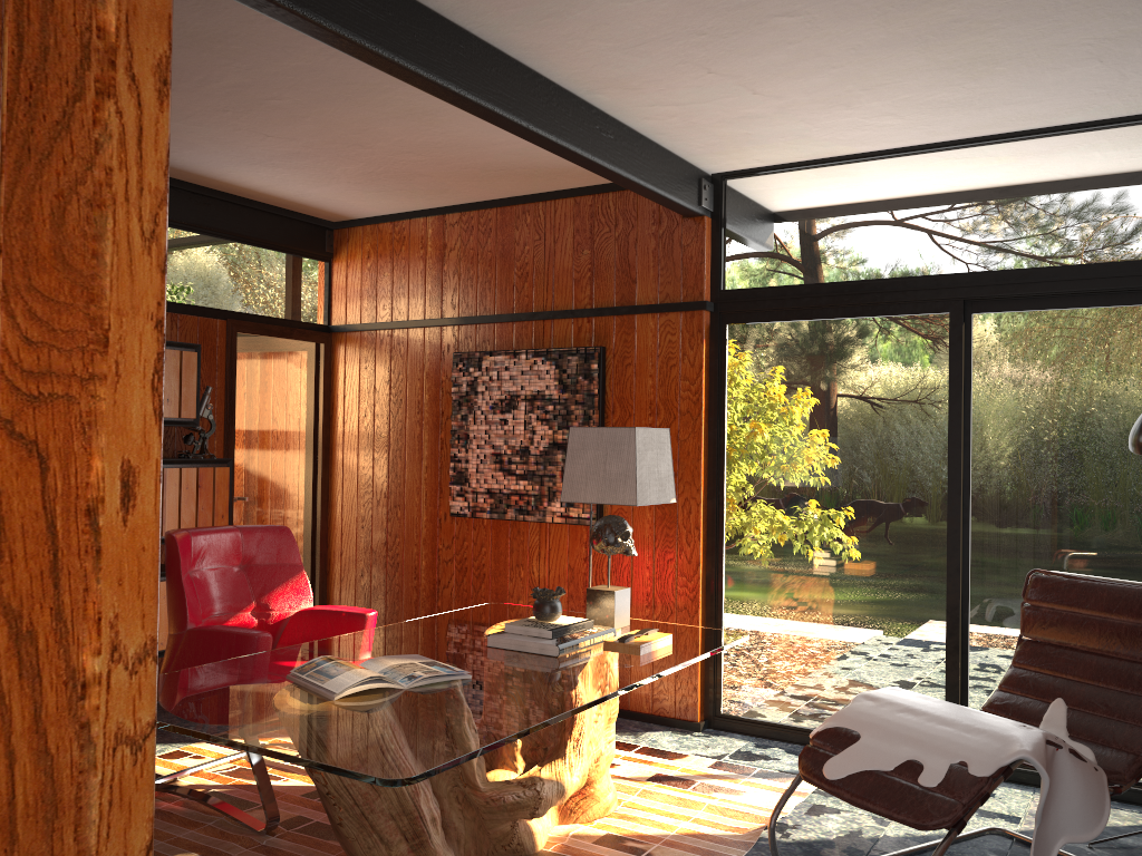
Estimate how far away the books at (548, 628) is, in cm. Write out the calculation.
Edges: (504, 629), (592, 625)
Actual size ≈ 29.7 cm
Size in the image = √((592 - 504)² + (629 - 625)²) = 88 px
Focal length ≈ 990 px
Depth = focal length · actual size / size in the image = 990 · 29.7 / 88 = 334.1 cm
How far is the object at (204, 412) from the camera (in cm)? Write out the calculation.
Edges: (207, 385), (202, 457)
Actual size ≈ 34.9 cm
Size in the image = √((207 - 202)² + (457 - 385)²) = 72 px
Depth = focal length · actual size / size in the image = 990 · 34.9 / 72 = 479.9 cm
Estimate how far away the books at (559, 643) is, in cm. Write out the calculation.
Edges: (487, 645), (614, 638)
Actual size ≈ 42.5 cm
Size in the image = √((614 - 487)² + (645 - 638)²) = 127 px
Depth = focal length · actual size / size in the image = 990 · 42.5 / 127 = 331.3 cm
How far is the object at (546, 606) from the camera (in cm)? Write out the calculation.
Edges: (547, 588), (547, 621)
Actual size ≈ 11.4 cm
Size in the image = 621 - 588 = 33 px
Depth = focal length · actual size / size in the image = 990 · 11.4 / 33 = 342.0 cm
